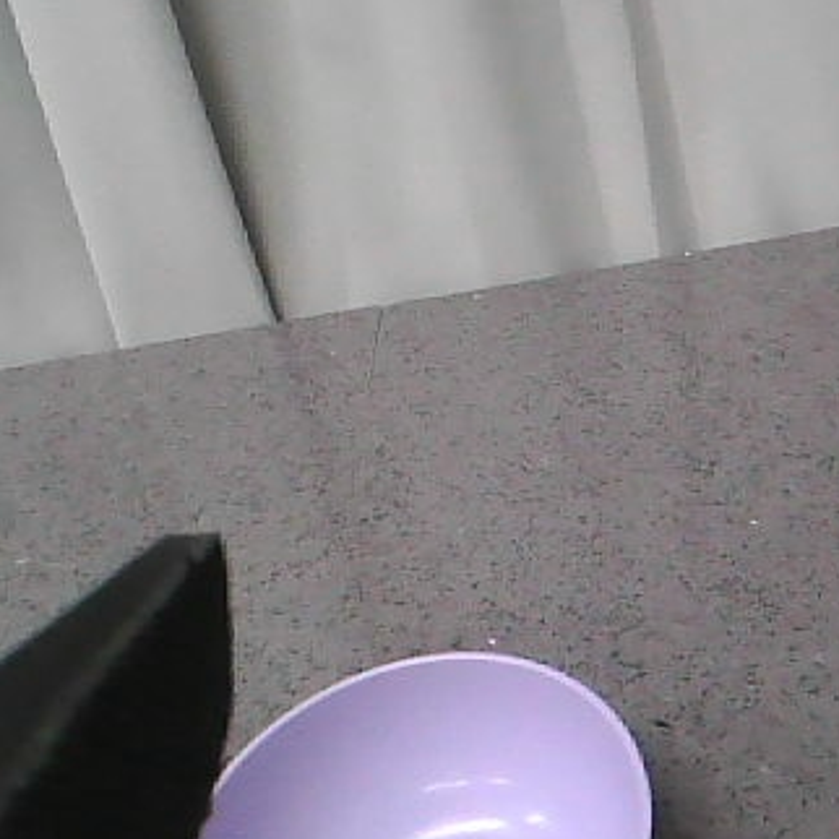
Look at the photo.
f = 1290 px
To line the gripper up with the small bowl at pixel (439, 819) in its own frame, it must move 22.4 centimeters down.
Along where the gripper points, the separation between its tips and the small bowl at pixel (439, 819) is 22.3 centimeters.
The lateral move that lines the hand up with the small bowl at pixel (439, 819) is 4.1 centimeters left.
